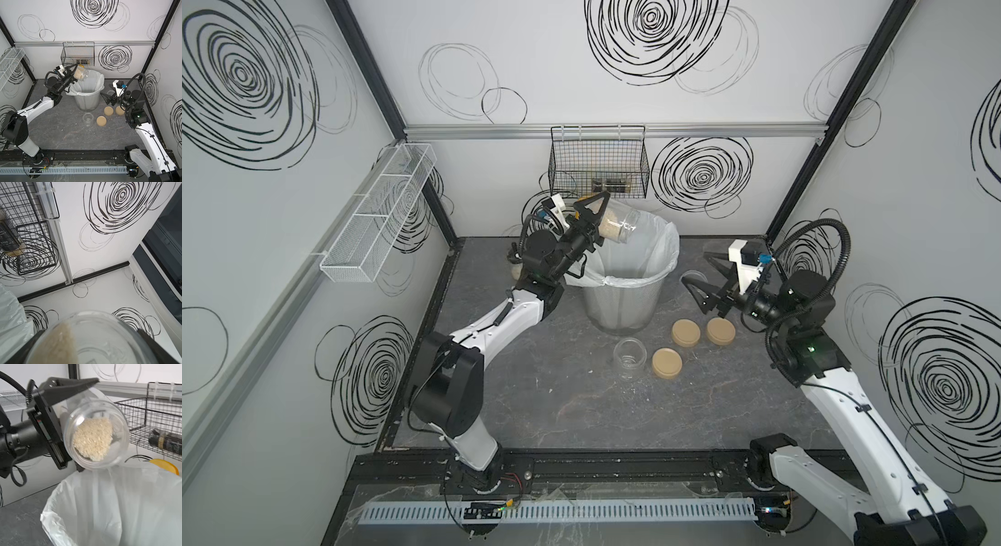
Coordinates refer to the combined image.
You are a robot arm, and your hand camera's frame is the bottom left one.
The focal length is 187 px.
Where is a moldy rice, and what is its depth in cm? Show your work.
Position in the image: (93, 439)
Edge pixels: (84, 457), (101, 416)
Apparent size = √((101 − 84)² + (457 − 416)²) = 44 px
Actual size ≈ 5.0 cm
Depth = focal length × actual size / apparent size = 187 × 5.0 / 44 = 21.2 cm
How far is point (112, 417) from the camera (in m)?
0.222
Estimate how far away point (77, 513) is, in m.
0.370
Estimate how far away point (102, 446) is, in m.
0.231
